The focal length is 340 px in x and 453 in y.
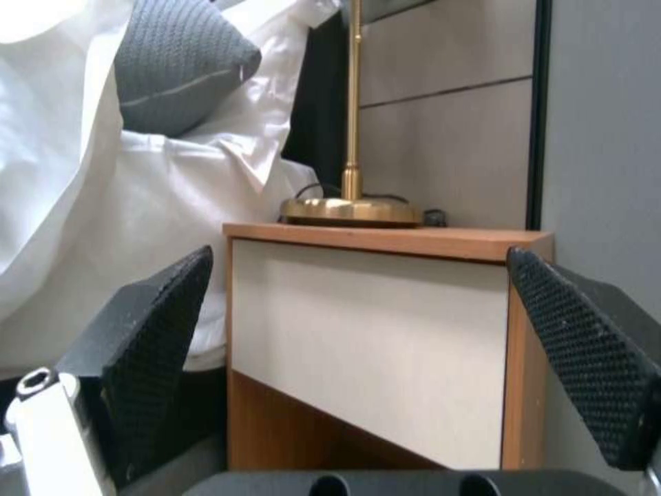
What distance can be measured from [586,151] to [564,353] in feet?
1.625

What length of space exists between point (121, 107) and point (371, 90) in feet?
1.461

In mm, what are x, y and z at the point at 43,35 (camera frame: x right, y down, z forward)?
(-215, -121, 251)

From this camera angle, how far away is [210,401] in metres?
0.512

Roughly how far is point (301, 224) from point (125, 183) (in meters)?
0.219

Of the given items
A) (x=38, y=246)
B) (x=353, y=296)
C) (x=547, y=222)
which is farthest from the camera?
(x=547, y=222)

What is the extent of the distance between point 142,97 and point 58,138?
212 millimetres

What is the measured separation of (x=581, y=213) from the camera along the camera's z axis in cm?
47.6

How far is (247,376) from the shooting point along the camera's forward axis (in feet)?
1.538

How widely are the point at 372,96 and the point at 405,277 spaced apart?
45.5 cm

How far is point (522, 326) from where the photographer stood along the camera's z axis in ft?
0.847

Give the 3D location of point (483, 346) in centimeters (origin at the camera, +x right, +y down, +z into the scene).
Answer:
(12.2, 5.8, 26.5)

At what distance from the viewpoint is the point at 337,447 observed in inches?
27.99

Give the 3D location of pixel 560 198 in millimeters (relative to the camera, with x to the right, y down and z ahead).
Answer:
(343, -57, 491)

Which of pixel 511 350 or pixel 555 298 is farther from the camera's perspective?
pixel 511 350

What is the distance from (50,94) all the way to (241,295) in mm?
264

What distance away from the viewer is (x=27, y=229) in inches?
9.59

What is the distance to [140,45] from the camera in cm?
41.8

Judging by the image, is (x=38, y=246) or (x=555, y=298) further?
(x=38, y=246)

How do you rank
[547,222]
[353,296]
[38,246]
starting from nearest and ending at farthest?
[38,246], [353,296], [547,222]

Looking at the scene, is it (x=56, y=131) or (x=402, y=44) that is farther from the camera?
(x=402, y=44)

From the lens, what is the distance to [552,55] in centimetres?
48.4

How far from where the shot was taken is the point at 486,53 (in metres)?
0.540
